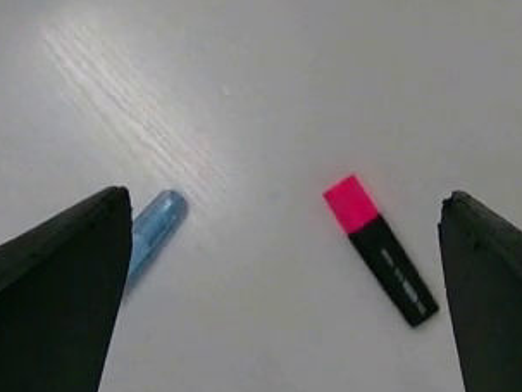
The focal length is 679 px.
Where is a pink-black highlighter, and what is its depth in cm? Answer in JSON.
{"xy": [379, 250], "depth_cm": 43.8}
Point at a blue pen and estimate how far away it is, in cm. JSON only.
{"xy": [152, 227], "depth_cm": 43.6}
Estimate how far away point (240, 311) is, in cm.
43.8
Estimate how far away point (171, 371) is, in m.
0.426
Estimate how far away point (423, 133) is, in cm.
47.4
